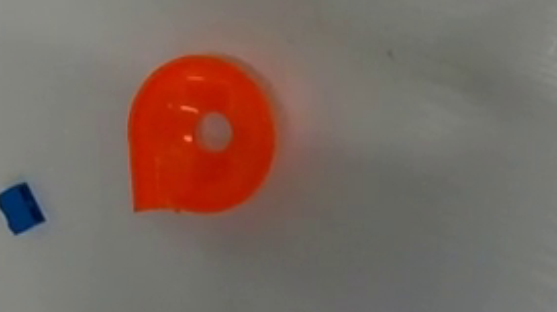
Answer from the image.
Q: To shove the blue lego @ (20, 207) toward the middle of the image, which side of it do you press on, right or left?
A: Left.
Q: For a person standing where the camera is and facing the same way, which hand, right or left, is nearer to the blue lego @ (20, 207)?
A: Left.
